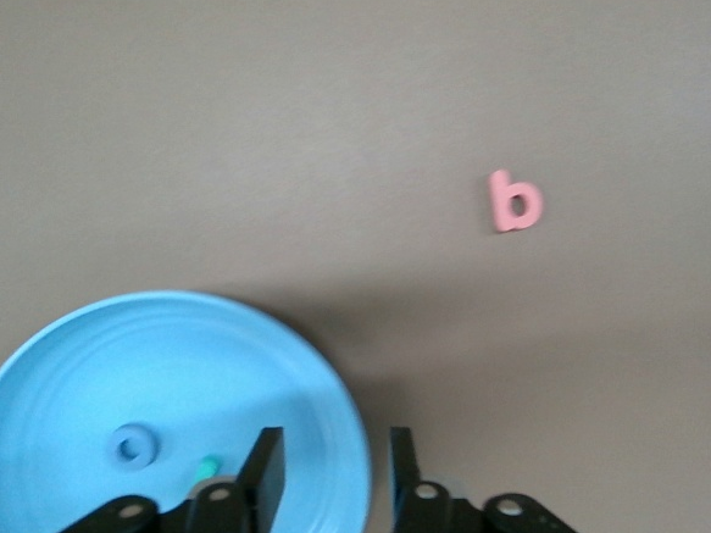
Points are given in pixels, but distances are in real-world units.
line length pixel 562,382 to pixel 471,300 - 73 millimeters.
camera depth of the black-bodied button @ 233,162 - Not in view.
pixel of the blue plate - 166,367
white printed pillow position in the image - Can't see any white printed pillow.
